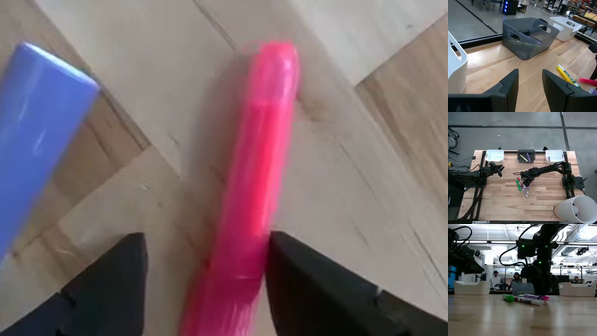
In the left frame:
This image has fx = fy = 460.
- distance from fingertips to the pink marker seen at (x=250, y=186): 2.0 cm.
